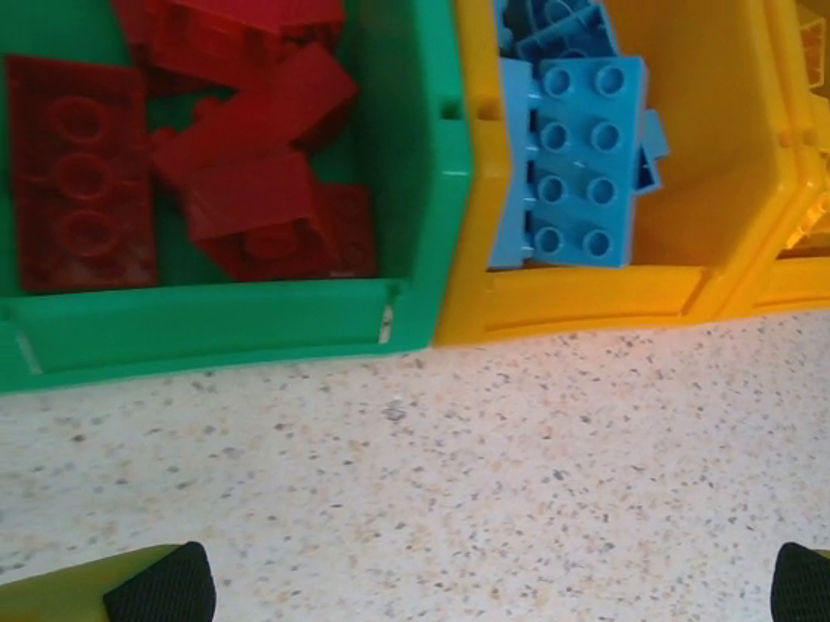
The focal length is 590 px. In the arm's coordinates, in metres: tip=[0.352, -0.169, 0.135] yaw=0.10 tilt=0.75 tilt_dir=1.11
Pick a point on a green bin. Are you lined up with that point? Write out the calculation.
Green bin: at (229, 330)
Going straight down, the gripper lands at: (338, 507)
Gap right in the picture ≈ -0.038 m
Gap up in the picture ≈ 0.051 m
Picture right, in the arm's axes = (cos(yaw), sin(yaw)) = (cos(0.10), sin(0.10)) = (0.995, 0.100)
Picture up, in the arm's axes = (-sin(yaw), cos(yaw)) = (-0.100, 0.995)
Move = gap right × picture right + gap up × picture up = -0.038 × (0.995, 0.100) + 0.051 × (-0.100, 0.995) = (-0.043, 0.047) m
Goal = tip + move = (0.352, -0.169) + (-0.043, 0.047) = (0.309, -0.122) m
Distance to move = √((-0.043)² + 0.047²) = 0.064 m
Lined up (within 0.02 m)? 0.064 ≥ 0.02, so no
